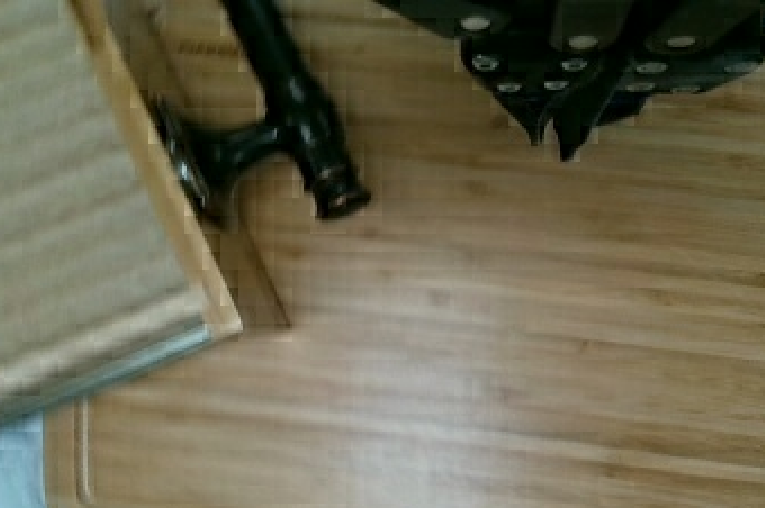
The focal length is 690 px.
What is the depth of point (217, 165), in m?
0.264
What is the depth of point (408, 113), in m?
0.357
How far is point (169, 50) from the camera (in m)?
0.357
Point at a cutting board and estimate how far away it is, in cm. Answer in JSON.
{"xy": [561, 372], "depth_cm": 34.2}
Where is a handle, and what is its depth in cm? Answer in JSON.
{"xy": [293, 102], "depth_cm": 28.1}
